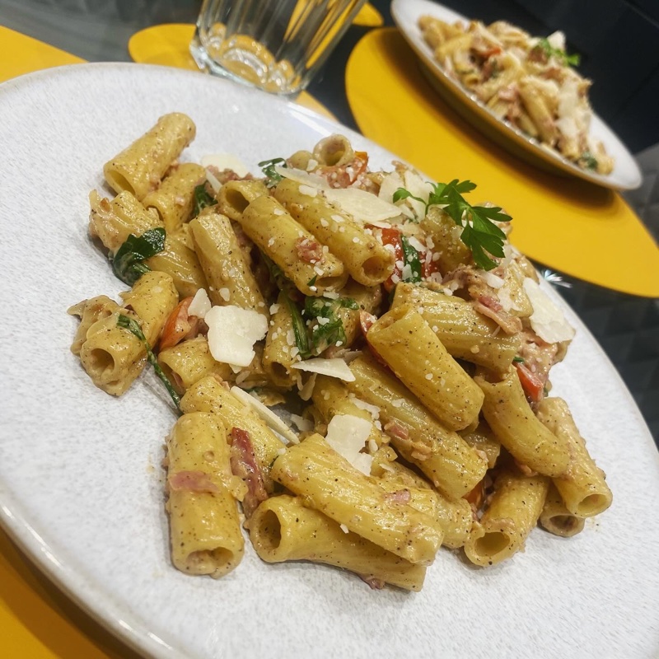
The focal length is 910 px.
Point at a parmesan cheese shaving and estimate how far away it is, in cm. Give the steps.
Location: (362, 204)
Edges: (324, 193), (398, 216)
Apparent size = sqrt((398 - 324)**2 + (216 - 193)**2) = 77 px
Physical size ~ 2.4 cm
Depth = focal length * physical size / apparent size = 910 * 2.4 / 77 = 28.4 cm
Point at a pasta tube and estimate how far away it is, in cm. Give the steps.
Location: (325, 544)
Edges: (251, 517), (422, 580)
Apparent size = sqrt((422 - 251)**2 + (580 - 517)**2) = 182 px
Physical size ~ 4.7 cm
Depth = focal length * physical size / apparent size = 910 * 4.7 / 182 = 23.5 cm
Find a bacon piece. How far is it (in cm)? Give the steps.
Location: (247, 469)
Edges: (237, 427), (255, 509)
Apparent size = sqrt((255 - 237)**2 + (509 - 427)**2) = 84 px
Physical size ~ 2.2 cm
Depth = focal length * physical size / apparent size = 910 * 2.2 / 84 = 23.8 cm
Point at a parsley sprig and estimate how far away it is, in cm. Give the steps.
Location: (467, 219)
Edges: (399, 188), (502, 250)
Apparent size = sqrt((502 - 399)**2 + (250 - 188)**2) = 120 px
Physical size ~ 3.8 cm
Depth = focal length * physical size / apparent size = 910 * 3.8 / 120 = 28.8 cm
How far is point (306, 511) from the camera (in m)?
0.236
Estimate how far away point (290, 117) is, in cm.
37.0
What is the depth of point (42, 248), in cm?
25.3
